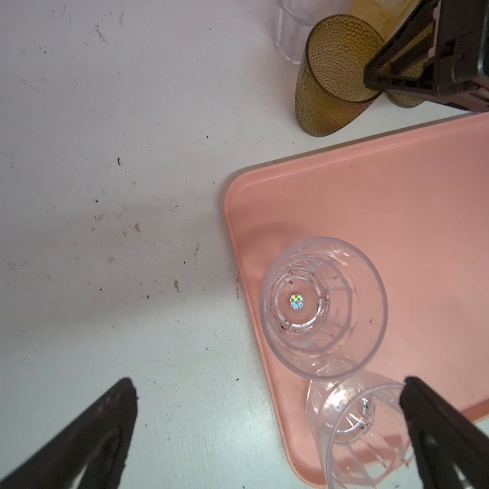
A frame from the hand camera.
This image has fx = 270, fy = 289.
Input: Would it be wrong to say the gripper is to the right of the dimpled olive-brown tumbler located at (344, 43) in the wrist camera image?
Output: Yes
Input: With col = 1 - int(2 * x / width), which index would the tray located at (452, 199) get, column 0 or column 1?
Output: Column 0
